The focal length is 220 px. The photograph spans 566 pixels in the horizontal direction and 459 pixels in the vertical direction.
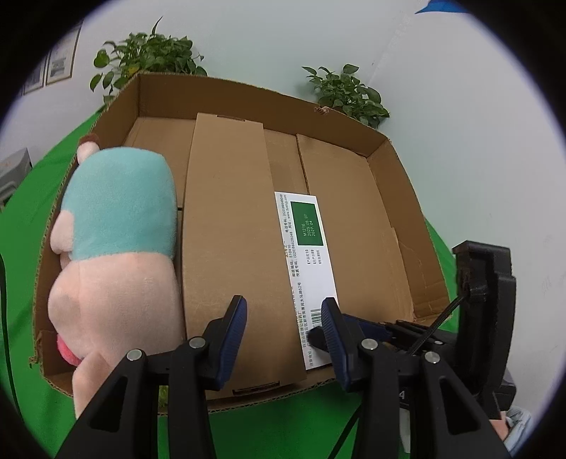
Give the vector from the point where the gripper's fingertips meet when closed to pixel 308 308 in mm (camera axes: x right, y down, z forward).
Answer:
(22, 23, 54)

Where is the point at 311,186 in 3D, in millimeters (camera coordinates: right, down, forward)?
(39, -79, 297)

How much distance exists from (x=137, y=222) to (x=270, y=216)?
10.2cm

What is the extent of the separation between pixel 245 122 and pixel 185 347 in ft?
0.727

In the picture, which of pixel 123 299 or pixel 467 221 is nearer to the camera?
pixel 123 299

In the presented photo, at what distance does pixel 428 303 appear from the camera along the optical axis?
0.272 meters

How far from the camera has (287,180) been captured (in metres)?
0.285

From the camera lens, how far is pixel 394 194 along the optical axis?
345 mm

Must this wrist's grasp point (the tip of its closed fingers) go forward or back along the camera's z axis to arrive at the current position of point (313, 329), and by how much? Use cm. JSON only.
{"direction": "forward", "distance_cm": 4.4}

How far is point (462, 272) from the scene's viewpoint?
3.45 inches

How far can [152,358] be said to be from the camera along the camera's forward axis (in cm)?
6.9

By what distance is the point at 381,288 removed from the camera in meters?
0.281

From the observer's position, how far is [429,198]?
2.110 ft

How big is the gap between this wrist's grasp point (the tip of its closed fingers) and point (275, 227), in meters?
0.063

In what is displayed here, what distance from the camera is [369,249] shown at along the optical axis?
0.299m

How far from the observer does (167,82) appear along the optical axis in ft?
0.636

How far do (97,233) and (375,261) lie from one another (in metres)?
0.315

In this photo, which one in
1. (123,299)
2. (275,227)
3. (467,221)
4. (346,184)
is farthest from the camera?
(467,221)

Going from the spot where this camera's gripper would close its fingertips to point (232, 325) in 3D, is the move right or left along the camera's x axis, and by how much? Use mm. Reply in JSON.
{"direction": "left", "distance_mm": 24}

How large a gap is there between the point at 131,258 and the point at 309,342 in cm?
15.0

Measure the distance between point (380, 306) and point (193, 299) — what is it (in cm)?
24.1

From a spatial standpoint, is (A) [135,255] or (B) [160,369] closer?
(B) [160,369]

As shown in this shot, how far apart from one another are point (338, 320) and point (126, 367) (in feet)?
0.309

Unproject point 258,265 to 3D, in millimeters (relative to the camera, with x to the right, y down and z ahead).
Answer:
(-18, 16, 152)

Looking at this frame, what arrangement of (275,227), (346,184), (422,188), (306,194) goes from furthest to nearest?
(422,188) → (346,184) → (306,194) → (275,227)

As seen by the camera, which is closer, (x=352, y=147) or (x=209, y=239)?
(x=209, y=239)

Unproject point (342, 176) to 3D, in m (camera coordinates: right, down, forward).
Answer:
(0.096, -0.109, 0.338)
